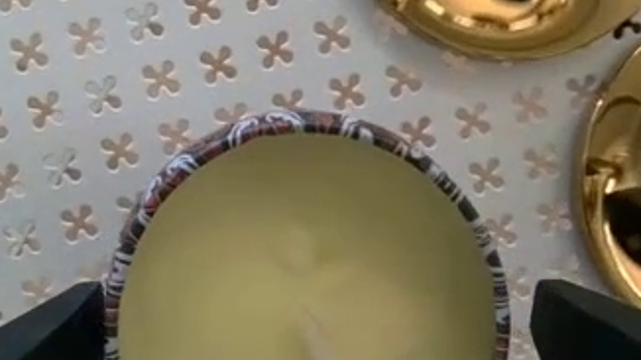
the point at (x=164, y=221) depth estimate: 9.5 centimeters.
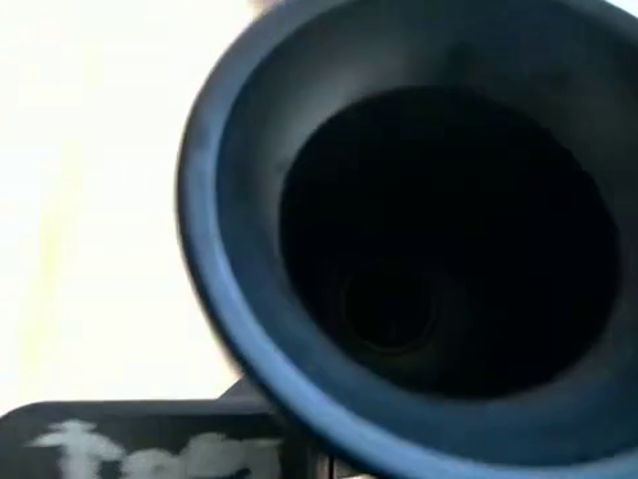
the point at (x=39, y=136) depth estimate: 20.4 centimeters.
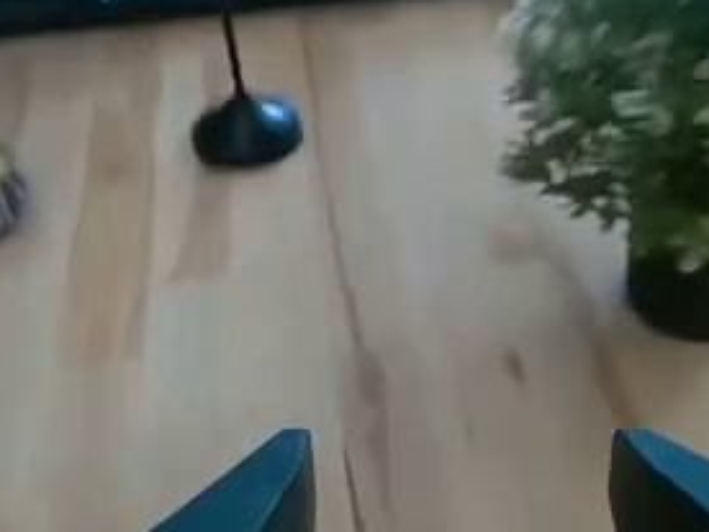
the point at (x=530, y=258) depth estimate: 44.0 centimeters.
